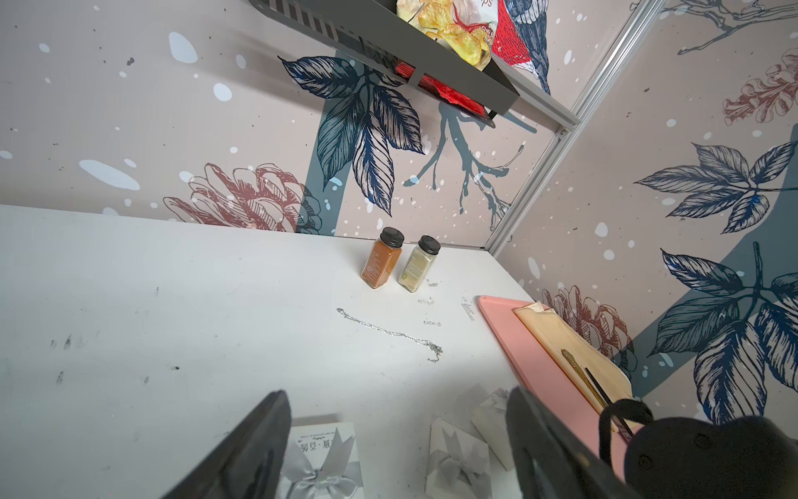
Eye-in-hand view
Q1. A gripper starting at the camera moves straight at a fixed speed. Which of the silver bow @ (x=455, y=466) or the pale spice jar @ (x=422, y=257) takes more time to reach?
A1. The pale spice jar.

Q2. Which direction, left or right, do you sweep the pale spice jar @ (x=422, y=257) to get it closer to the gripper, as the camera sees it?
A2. Left.

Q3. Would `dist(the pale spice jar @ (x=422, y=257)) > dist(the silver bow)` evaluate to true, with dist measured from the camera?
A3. Yes.

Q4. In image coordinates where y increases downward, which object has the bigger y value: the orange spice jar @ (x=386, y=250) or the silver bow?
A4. The silver bow.

